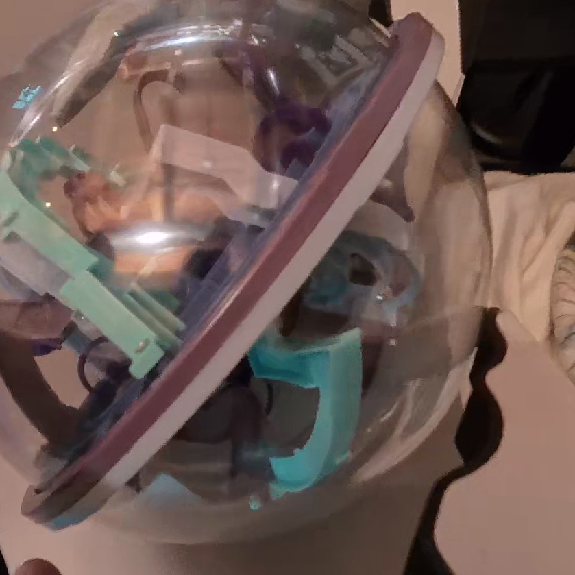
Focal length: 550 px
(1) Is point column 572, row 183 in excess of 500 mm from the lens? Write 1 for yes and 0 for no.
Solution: 0
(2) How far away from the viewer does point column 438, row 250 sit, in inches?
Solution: 4.3
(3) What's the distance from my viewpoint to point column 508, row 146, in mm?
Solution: 1076
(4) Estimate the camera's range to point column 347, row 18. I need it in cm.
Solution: 11.9
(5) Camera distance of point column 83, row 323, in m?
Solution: 0.094
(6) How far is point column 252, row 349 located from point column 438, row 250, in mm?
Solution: 41
